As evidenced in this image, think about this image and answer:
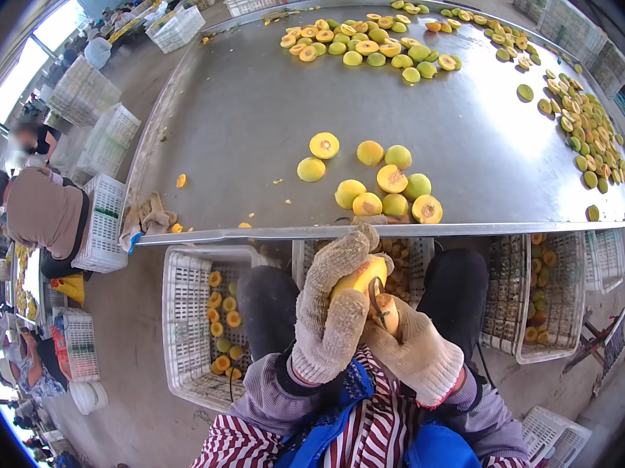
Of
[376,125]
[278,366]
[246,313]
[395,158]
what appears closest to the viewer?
[278,366]

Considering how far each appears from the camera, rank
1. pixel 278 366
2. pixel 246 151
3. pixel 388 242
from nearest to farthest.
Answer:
pixel 278 366, pixel 246 151, pixel 388 242

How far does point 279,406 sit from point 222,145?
61.1 centimetres

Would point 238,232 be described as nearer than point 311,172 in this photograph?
Yes

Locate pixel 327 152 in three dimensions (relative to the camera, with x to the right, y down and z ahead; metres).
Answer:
(0.031, -0.174, 0.490)

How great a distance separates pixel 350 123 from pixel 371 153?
0.11 m

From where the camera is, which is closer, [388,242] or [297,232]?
[297,232]

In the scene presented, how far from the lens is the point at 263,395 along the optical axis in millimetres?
229

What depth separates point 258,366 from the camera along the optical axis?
27.3cm

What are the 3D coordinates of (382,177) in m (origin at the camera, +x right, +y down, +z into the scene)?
(0.140, -0.113, 0.456)

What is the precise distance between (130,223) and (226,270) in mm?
445

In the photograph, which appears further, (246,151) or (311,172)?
(246,151)

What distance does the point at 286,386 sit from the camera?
0.738ft

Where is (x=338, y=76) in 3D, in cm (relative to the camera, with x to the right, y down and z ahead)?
(7.2, -45.7, 58.3)

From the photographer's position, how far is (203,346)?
2.714ft

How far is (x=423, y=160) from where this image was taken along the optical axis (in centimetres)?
47.7

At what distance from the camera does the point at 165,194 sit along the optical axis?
1.980 ft

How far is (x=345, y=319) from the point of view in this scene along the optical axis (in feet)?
0.54

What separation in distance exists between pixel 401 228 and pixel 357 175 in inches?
6.45

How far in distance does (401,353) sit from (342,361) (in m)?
0.05

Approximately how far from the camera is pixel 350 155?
51.3 centimetres

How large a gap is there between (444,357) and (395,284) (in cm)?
63.9

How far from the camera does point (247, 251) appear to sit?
639 mm
